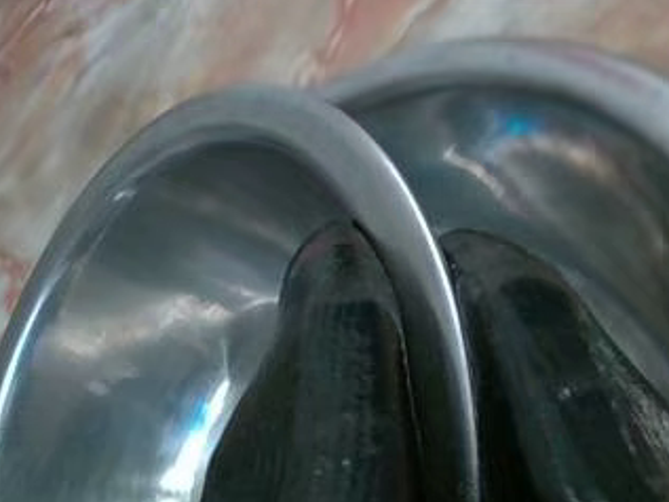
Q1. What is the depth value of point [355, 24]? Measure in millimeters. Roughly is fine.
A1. 284 mm

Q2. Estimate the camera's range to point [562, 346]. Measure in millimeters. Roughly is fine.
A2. 68 mm

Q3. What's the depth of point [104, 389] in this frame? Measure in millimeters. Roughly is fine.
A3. 164 mm

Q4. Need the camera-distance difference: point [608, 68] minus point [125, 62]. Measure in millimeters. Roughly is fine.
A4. -302 mm

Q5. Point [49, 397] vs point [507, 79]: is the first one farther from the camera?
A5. yes

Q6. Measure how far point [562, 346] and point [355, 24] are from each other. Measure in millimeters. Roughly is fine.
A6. 232 mm

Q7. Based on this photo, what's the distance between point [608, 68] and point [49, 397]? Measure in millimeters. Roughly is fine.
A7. 116 mm

